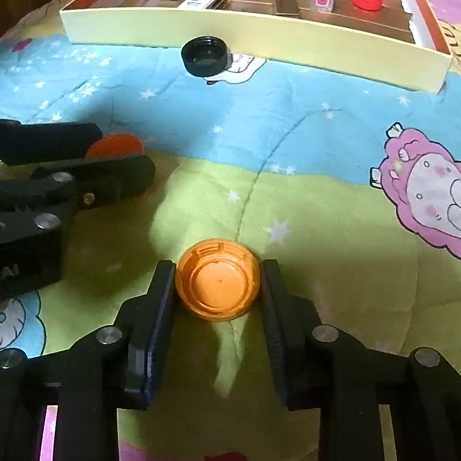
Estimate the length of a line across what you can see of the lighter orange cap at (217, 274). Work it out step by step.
Actual size ≈ 3.0 cm
Opposite edges: (217, 238), (217, 321)
Apparent size = 321 - 238 = 83 px
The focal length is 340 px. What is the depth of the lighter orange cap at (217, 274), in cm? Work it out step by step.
Depth = focal length · actual size / apparent size = 340 · 3.0 / 83 = 12.3 cm
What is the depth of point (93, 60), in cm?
23.3
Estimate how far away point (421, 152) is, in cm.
16.0
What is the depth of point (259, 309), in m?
0.117
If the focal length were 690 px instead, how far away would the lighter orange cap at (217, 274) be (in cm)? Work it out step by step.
Depth = focal length · actual size / apparent size = 690 · 3.0 / 83 = 24.9 cm
